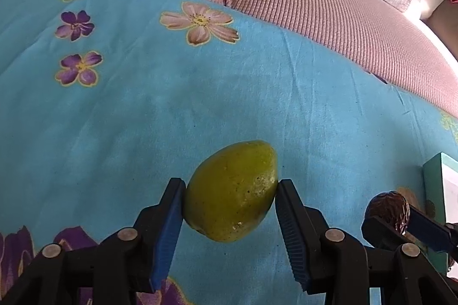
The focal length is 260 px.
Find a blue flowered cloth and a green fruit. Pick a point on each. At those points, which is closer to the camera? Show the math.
Blue flowered cloth: pixel (57, 112), depth ≈ 16.7 cm
Green fruit: pixel (231, 189), depth ≈ 10.0 cm
Compare the depths: 10.0 < 16.7
Closer: green fruit
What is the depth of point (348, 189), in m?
0.204
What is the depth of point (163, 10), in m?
0.272
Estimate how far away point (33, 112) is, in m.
0.159
